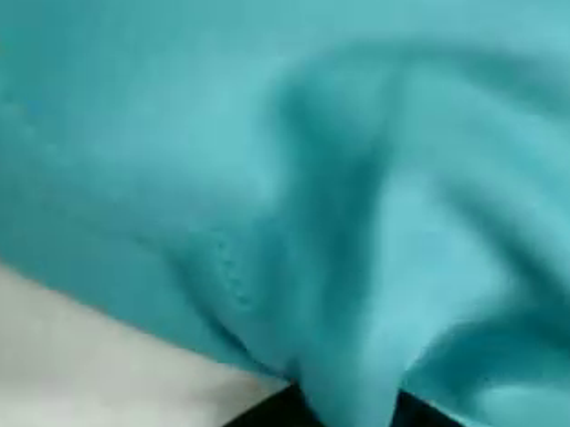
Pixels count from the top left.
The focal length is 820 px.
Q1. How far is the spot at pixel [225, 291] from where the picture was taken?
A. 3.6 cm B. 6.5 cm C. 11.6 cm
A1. C

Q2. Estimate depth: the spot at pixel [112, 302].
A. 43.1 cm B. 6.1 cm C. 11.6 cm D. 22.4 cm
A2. C

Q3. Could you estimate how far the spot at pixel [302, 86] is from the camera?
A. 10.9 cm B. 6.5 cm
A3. A

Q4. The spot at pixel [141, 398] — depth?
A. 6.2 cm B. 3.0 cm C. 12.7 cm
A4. C

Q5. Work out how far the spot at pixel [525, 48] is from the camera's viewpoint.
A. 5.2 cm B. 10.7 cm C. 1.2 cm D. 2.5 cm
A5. B

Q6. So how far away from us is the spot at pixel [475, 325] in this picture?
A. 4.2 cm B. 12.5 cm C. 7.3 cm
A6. B

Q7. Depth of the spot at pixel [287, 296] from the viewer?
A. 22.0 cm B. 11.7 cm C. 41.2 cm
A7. B

